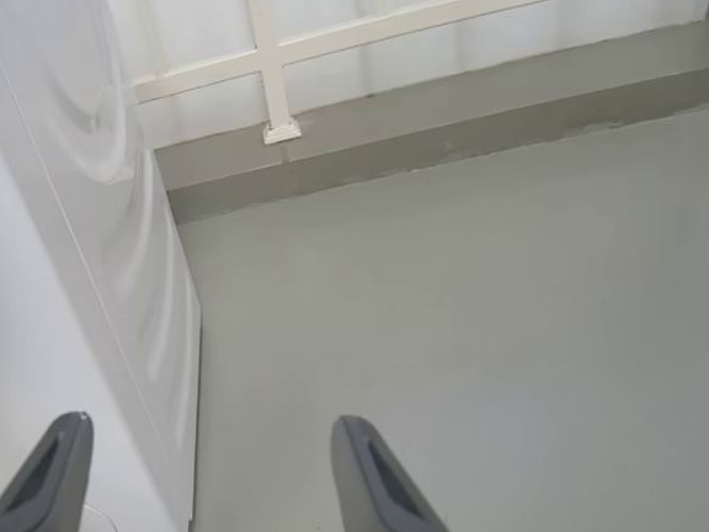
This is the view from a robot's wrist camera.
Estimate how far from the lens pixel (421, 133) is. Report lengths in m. 1.139 meters
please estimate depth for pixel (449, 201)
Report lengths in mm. 1062 millimeters
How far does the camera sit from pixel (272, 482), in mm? 595 millimeters
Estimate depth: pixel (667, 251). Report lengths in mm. 863 millimeters
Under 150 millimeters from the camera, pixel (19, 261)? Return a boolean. false
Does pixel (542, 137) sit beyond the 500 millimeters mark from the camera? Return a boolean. true
